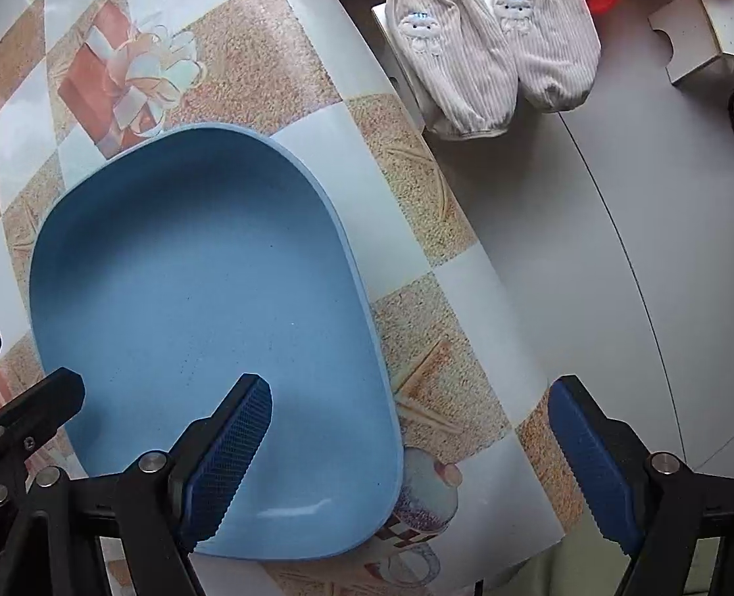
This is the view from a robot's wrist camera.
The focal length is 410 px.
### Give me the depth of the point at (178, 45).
Somewhere near 12.7 cm.

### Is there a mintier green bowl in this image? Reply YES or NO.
NO.

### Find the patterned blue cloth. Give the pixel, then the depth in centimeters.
I can't answer that: there isn't a patterned blue cloth in the photo.

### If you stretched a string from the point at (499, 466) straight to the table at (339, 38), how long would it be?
Approximately 16.7 cm.

